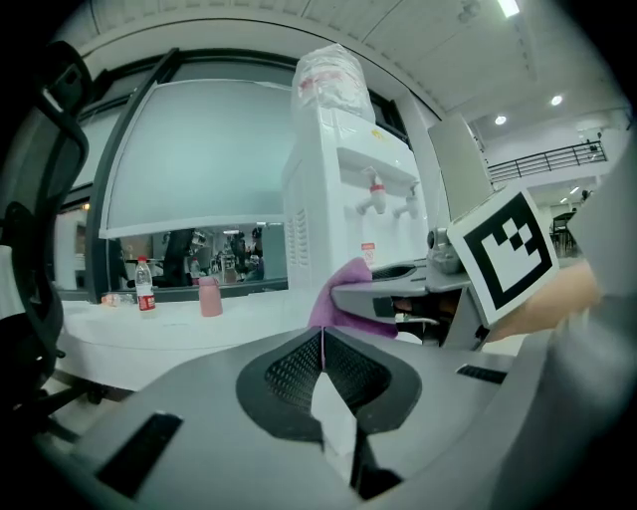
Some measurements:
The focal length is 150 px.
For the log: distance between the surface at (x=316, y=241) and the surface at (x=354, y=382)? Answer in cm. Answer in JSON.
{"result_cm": 19.8}
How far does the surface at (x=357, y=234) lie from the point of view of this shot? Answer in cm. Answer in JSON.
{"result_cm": 26.2}
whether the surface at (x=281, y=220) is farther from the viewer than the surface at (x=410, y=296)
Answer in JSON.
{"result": true}
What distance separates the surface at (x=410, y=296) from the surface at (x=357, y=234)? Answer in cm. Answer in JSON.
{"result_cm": 17.8}
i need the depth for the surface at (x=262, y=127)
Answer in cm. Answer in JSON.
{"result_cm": 80.0}
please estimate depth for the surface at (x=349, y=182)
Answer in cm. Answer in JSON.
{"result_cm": 25.9}
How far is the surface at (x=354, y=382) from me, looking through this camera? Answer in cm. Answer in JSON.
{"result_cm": 6.9}
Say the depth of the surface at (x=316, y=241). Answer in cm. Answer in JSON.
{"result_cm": 24.2}
